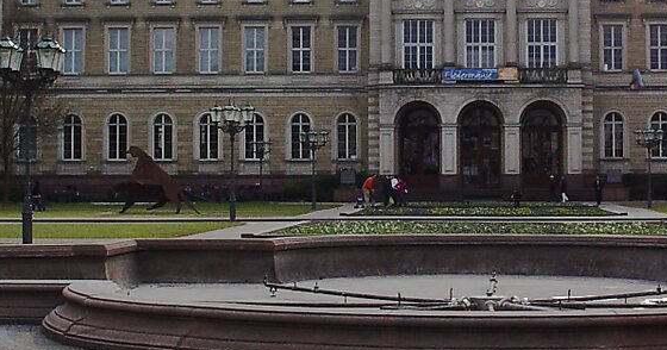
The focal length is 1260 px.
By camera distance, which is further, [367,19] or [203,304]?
[367,19]

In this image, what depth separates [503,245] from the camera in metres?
23.8

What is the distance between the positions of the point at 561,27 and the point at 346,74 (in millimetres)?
12255

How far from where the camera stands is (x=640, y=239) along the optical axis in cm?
2283

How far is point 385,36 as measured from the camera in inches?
2680

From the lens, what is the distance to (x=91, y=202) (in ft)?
221

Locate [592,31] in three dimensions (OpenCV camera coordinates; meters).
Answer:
(14.29, -7.92, 68.24)

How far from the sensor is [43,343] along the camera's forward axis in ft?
48.4

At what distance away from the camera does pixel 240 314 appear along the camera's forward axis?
12.9 m

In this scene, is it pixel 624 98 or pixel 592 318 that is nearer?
pixel 592 318

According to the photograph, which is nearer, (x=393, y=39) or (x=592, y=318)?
(x=592, y=318)

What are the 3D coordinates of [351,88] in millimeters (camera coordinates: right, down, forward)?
(1033, -4805, 69999)

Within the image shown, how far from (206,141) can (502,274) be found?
1948 inches

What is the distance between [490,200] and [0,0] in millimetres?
29799

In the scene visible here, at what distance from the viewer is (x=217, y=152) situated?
7150 centimetres

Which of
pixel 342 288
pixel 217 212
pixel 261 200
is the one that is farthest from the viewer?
pixel 261 200

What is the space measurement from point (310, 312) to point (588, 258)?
38.3ft

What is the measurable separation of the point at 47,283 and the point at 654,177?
54176mm

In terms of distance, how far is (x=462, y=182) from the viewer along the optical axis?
224ft

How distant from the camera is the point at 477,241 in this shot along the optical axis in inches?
937

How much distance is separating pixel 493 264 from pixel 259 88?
158 ft

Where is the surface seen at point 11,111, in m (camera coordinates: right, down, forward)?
(-16.41, -3.31, 66.34)

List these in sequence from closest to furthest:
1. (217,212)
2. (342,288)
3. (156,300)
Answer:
(156,300)
(342,288)
(217,212)
